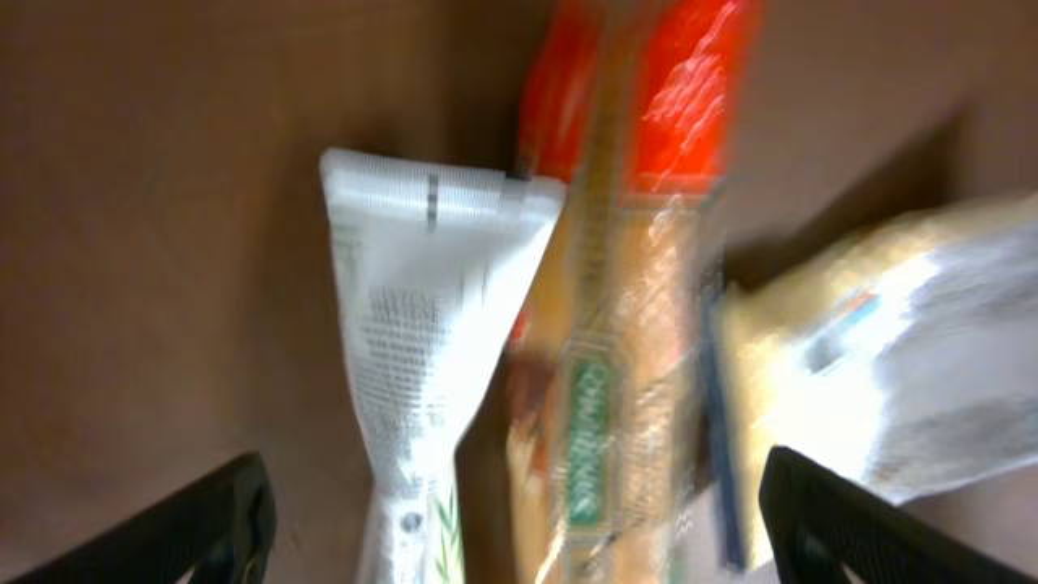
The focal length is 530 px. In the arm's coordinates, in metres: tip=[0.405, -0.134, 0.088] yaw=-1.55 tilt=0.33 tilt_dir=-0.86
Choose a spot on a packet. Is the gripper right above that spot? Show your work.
Packet: at (628, 86)
Going straight down, the gripper lands at: (445, 316)
Error right in the image ≈ 0.044 m
Error up in the image ≈ 0.075 m
Image right, in the arm's axes = (cos(yaw), sin(yaw)) = (cos(-1.55), sin(-1.55)) = (0.021, -1.000)
Image up, in the arm's axes = (-sin(yaw), cos(yaw)) = (1.000, 0.021)
Move = error right × image right + error up × image up = 0.044 × (0.021, -1.000) + 0.075 × (1.000, 0.021) = (0.076, -0.042) m
New position = tip + move = (0.405, -0.134) + (0.076, -0.042) = (0.481, -0.176) m
Length of the move = √(0.076² + (-0.042)²) = 0.087 m
Lined up (within 0.02 m)? 0.087 ≥ 0.02, so no
